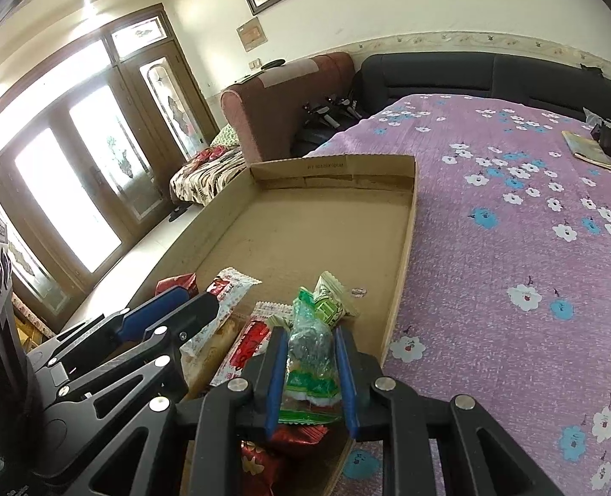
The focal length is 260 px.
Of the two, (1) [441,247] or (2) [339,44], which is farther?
(2) [339,44]

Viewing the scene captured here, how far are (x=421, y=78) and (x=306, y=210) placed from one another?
1.397 metres

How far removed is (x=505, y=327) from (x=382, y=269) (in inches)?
3.89

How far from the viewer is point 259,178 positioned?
12.56 inches

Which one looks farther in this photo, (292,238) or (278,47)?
(278,47)

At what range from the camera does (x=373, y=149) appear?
342 mm

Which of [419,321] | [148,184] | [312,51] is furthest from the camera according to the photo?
[148,184]

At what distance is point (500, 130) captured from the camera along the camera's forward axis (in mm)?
308

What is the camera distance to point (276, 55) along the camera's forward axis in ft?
5.988

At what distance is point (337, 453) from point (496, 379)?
96mm

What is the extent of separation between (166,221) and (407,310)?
9.528 ft

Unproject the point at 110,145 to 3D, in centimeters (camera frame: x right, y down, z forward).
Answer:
(-205.8, -112.2, 205.5)

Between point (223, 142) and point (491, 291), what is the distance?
8.442 ft

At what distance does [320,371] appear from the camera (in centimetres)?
10.7

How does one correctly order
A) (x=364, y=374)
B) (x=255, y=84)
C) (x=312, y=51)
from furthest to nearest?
(x=312, y=51)
(x=255, y=84)
(x=364, y=374)

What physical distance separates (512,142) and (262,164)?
35.8 centimetres

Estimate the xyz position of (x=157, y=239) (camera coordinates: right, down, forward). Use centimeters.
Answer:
(-146.9, -10.0, 230.7)

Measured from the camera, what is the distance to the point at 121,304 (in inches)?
67.28

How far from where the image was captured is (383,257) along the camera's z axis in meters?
0.195

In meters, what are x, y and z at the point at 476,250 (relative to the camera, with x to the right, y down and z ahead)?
(0.132, 0.000, 0.172)

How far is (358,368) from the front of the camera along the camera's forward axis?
3.26 inches

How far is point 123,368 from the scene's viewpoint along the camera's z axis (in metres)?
0.084

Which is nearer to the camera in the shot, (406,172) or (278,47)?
(406,172)
